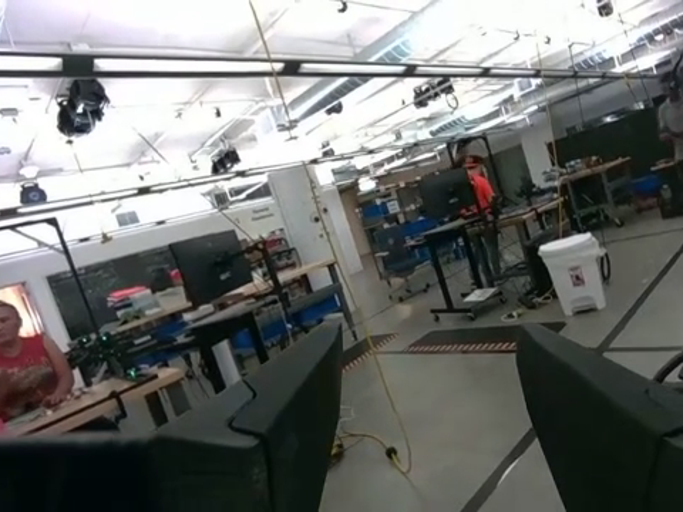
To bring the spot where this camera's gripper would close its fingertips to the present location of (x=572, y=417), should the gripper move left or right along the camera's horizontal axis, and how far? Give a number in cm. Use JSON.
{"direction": "right", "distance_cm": 1.8}

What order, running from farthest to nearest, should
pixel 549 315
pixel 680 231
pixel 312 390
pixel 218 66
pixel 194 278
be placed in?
pixel 680 231 > pixel 549 315 > pixel 194 278 > pixel 218 66 > pixel 312 390

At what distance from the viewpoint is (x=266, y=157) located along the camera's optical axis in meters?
5.60

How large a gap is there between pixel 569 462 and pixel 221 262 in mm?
3266

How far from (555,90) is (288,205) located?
345.9 cm

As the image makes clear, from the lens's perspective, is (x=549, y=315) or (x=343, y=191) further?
(x=343, y=191)

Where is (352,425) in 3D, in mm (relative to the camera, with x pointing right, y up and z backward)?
(76, -1133, -3063)

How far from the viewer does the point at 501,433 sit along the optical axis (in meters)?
2.35

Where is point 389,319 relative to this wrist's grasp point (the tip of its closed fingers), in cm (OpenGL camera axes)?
(54.5, -72.1, -525.6)

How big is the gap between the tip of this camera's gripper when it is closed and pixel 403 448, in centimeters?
268.3

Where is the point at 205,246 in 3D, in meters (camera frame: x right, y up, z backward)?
(-0.883, 0.060, -3.137)

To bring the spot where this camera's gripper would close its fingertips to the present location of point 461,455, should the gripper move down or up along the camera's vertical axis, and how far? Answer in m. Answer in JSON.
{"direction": "down", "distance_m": 1.000}

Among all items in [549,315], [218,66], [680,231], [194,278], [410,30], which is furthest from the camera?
[680,231]

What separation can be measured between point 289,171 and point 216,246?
8.507 ft

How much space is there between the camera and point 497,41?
498.8 centimetres

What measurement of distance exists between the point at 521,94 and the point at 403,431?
170.97 inches

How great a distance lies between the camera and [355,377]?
12.928 ft

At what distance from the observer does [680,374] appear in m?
0.35

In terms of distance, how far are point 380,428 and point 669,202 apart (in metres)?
4.56

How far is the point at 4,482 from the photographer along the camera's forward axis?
3.8 centimetres

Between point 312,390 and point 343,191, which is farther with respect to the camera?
point 343,191

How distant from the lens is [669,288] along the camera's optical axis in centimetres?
338.7

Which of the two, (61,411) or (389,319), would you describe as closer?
(61,411)

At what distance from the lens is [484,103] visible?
17.854 feet

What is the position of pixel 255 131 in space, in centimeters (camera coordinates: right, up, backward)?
(-99.1, 145.6, -553.4)

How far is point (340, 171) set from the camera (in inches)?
228.63

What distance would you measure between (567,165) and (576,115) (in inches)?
22.96
